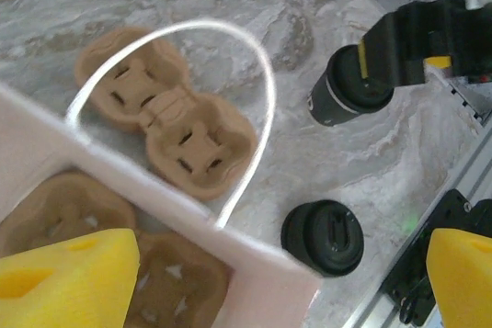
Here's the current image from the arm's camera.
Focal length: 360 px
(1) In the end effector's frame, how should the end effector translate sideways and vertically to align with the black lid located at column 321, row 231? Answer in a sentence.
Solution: Go 45 millimeters to the right and 225 millimeters down.
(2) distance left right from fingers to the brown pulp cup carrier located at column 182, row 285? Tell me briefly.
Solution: From here, 106 millimeters to the left.
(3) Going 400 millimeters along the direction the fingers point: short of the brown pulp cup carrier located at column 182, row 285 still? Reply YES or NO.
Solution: NO
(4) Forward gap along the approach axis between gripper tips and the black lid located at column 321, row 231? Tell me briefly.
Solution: 242 millimeters ahead.
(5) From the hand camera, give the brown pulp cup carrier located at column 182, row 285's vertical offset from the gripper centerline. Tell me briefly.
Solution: Just 262 millimeters down.
